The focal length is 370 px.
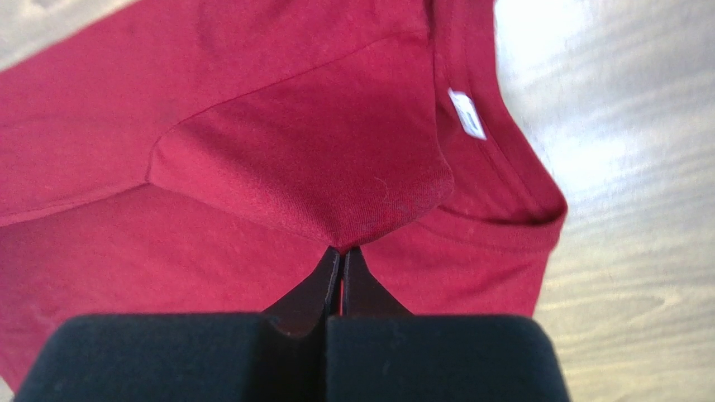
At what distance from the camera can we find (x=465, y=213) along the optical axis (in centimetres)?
24.3

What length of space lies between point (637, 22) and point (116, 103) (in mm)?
351

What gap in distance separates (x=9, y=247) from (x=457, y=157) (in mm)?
446

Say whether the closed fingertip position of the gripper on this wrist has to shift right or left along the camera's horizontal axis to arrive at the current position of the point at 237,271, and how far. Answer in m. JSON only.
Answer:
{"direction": "left", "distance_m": 0.099}

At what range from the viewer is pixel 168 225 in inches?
12.39

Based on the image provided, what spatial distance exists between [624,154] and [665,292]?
99mm

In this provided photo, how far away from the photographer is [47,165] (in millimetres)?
314

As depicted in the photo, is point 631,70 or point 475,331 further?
point 631,70

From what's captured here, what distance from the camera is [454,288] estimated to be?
26.8 centimetres

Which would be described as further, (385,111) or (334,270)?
(385,111)

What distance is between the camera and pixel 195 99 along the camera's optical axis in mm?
269

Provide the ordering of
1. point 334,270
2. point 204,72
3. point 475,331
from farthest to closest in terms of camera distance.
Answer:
1. point 204,72
2. point 334,270
3. point 475,331

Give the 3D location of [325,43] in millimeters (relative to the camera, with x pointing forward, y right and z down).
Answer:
(237, -21, -104)

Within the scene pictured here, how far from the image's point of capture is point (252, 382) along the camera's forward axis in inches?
1.39

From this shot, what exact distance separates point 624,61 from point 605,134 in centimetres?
4.0

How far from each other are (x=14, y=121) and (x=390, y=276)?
34.5 cm

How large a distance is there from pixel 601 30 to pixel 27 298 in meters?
0.562

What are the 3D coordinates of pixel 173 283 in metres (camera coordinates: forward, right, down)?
(0.335, -0.171, 0.074)

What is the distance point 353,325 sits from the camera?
0.112 feet

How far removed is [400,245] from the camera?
26.6 cm

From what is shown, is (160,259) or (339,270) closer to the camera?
(339,270)

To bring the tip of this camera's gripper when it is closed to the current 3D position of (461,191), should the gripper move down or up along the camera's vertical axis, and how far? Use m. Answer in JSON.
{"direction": "up", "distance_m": 0.028}

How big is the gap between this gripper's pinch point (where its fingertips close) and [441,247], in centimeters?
12.7

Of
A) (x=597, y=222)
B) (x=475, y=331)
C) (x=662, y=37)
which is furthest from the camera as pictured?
(x=597, y=222)

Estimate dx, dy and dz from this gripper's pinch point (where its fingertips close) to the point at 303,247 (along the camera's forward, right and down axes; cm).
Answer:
(14.4, -3.9, 1.5)

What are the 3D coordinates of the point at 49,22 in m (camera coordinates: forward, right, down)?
(0.276, -0.236, -0.138)

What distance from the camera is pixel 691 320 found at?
23.6 cm
